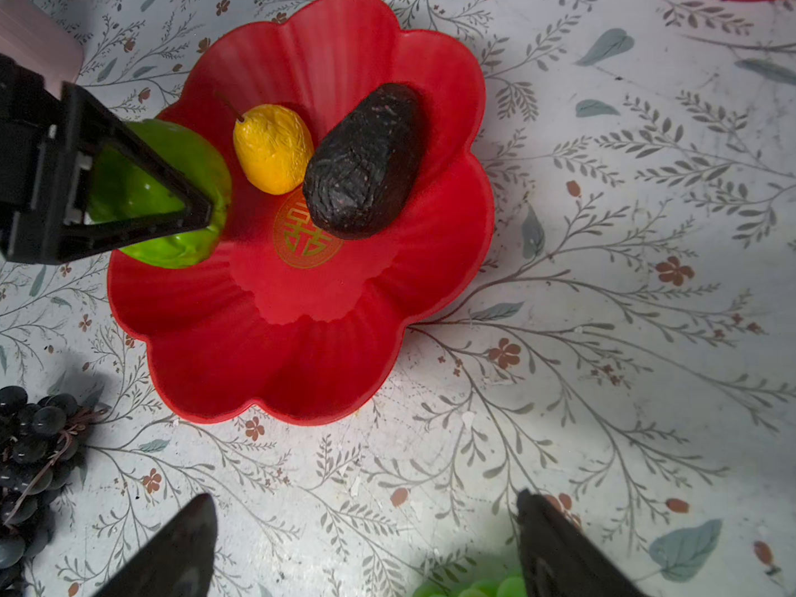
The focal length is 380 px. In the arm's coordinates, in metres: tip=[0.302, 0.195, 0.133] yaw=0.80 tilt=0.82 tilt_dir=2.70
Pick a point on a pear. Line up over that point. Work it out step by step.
Pear: pixel (273, 149)
Where the gripper would land: (437, 465)
Error right in the image ~ -0.085 m
Error up in the image ~ 0.175 m
Image right, in the arm's axes = (cos(yaw), sin(yaw)) = (cos(0.80), sin(0.80)) = (0.697, 0.717)
Image up, in the arm's axes = (-sin(yaw), cos(yaw)) = (-0.717, 0.697)
Move = error right * image right + error up * image up = -0.085 * (0.697, 0.717) + 0.175 * (-0.717, 0.697) = (-0.185, 0.061) m
Goal = tip + move = (0.302, 0.195) + (-0.185, 0.061) = (0.117, 0.256) m
Length of the move = sqrt((-0.185)**2 + 0.061**2) = 0.195 m
Lined up already (within 0.02 m)? 0.195 >= 0.02, so no
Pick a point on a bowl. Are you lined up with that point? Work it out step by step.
Bowl: pixel (295, 375)
Where the gripper would land: (437, 465)
Error right in the image ~ -0.073 m
Error up in the image ~ 0.045 m
Image right, in the arm's axes = (cos(yaw), sin(yaw)) = (cos(0.80), sin(0.80)) = (0.697, 0.717)
Image up, in the arm's axes = (-sin(yaw), cos(yaw)) = (-0.717, 0.697)
Move = error right * image right + error up * image up = -0.073 * (0.697, 0.717) + 0.045 * (-0.717, 0.697) = (-0.083, -0.021) m
Goal = tip + move = (0.302, 0.195) + (-0.083, -0.021) = (0.219, 0.174) m
Length of the move = sqrt((-0.083)**2 + (-0.021)**2) = 0.086 m
Lined up (within 0.02 m)? 0.086 >= 0.02, so no
